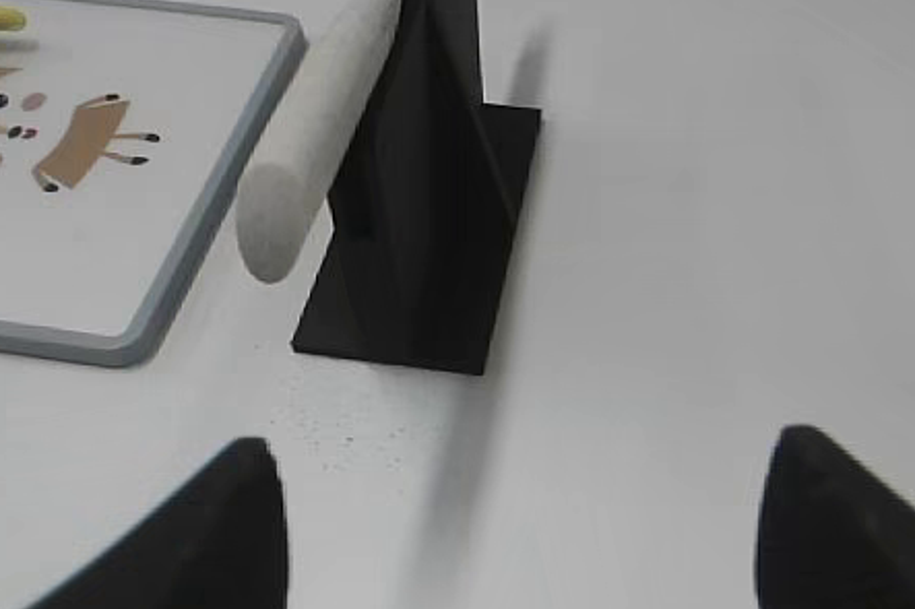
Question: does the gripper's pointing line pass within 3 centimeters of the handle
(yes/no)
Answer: no

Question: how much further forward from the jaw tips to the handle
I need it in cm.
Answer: about 15.2 centimeters

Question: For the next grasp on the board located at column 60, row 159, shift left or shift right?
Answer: left

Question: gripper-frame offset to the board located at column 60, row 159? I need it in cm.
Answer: 20.9 centimeters left, 6.1 centimeters down and 36.0 centimeters forward

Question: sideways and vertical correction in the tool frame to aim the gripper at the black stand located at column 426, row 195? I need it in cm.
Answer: 3.4 centimeters left and 4.8 centimeters down

